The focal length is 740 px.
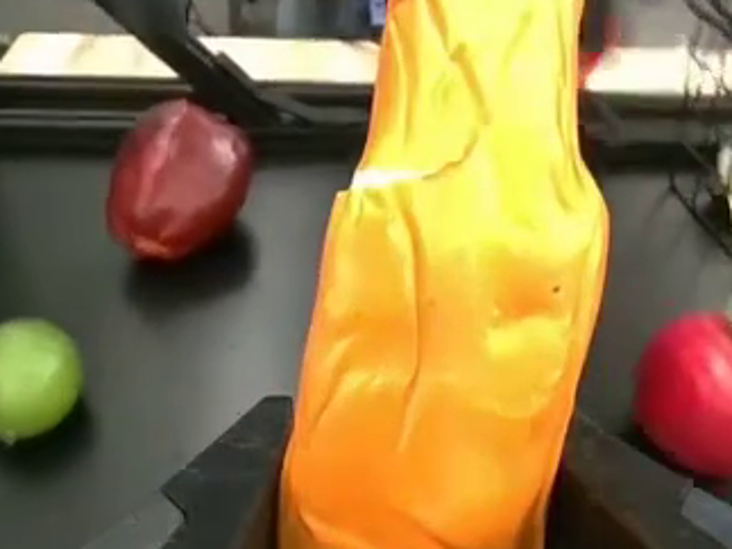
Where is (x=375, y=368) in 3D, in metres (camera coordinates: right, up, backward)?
(0.001, -0.010, -0.080)

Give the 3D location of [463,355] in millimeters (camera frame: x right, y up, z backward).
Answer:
(10, -9, -79)

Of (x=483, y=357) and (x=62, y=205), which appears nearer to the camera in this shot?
(x=483, y=357)

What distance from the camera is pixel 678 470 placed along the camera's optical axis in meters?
0.330

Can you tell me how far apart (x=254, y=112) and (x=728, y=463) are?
34.8cm

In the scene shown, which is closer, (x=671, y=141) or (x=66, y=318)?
(x=66, y=318)

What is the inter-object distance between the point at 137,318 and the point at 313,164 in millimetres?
175

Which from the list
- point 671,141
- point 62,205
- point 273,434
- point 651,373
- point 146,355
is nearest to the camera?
point 273,434

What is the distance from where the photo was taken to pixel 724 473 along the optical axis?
306 millimetres

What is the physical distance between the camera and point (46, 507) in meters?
0.297

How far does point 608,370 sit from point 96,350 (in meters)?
0.258

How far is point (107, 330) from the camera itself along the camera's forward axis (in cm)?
37.4

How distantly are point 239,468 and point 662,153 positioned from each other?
51.2 centimetres

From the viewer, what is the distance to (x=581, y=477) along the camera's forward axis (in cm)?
7.8

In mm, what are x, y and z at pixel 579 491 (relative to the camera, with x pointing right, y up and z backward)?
(22, -23, -77)

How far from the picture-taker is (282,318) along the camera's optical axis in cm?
38.9

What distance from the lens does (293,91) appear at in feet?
1.782

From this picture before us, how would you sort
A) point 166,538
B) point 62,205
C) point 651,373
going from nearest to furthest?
point 166,538 → point 651,373 → point 62,205

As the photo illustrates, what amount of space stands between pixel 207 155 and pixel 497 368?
0.335 meters

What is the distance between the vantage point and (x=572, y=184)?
0.084 metres

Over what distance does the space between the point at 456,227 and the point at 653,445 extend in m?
0.297

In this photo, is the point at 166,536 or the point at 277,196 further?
the point at 277,196

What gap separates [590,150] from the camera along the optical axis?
524 mm
